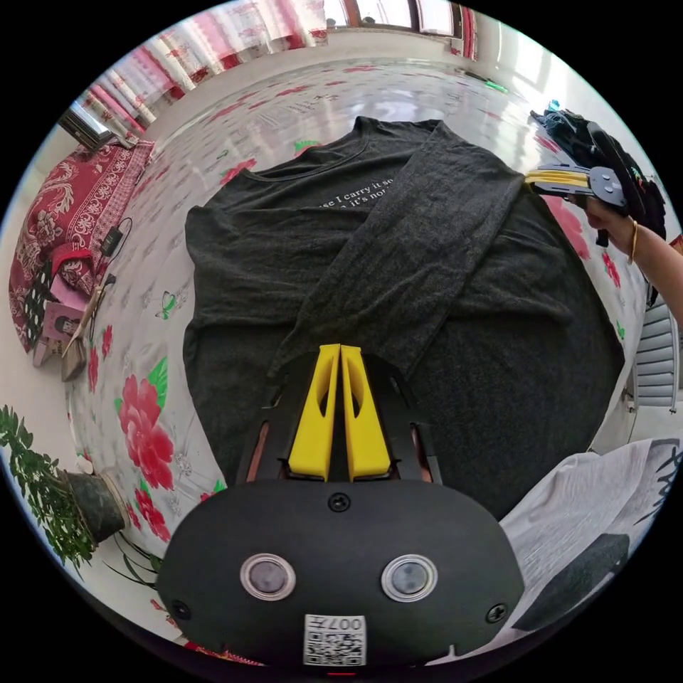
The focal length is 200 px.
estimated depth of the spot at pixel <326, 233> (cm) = 19.6
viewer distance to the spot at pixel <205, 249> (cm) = 21.6
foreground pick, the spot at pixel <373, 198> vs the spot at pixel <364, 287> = spot at pixel <364, 287>
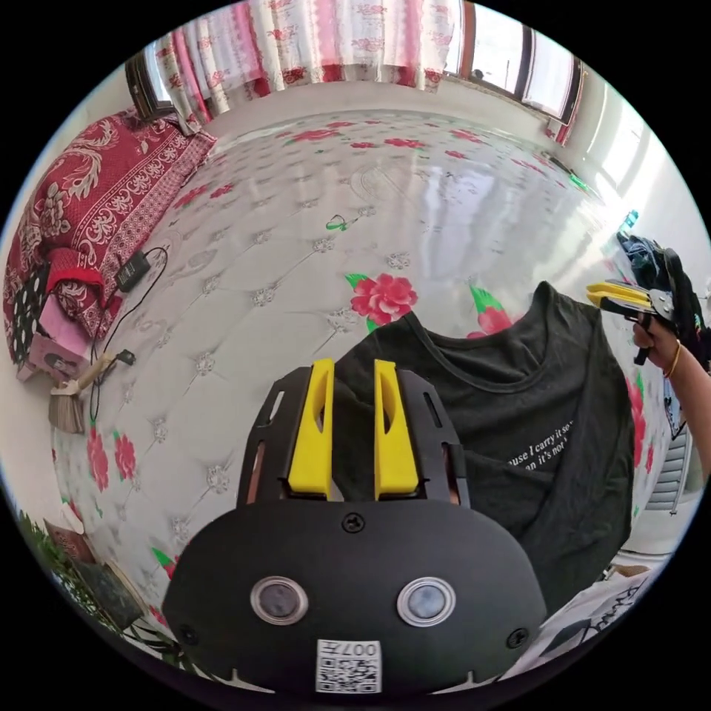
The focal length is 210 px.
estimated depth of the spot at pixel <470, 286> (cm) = 24.8
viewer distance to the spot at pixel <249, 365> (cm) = 22.2
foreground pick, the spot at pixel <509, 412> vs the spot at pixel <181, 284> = spot at pixel <509, 412>
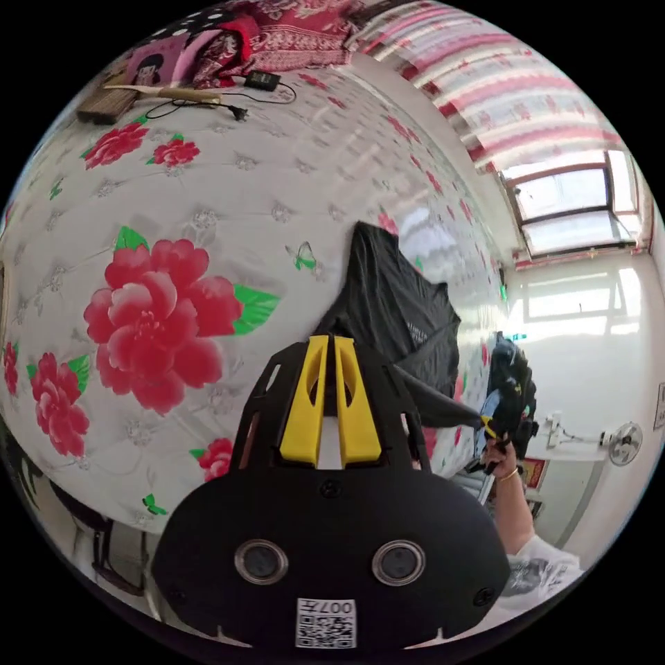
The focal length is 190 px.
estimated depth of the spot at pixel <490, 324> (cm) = 102.5
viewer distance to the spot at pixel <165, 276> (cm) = 17.0
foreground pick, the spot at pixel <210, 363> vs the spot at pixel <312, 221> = spot at pixel <210, 363>
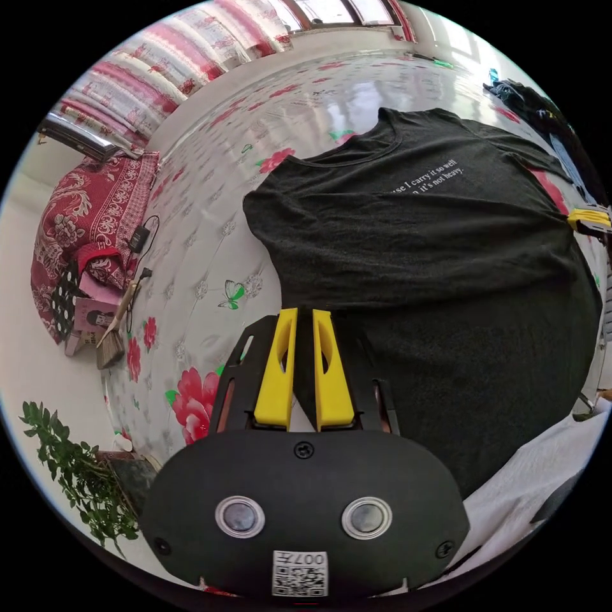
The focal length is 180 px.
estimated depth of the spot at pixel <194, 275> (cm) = 29.0
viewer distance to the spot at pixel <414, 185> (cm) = 17.9
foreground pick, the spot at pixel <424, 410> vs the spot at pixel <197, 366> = spot at pixel <424, 410>
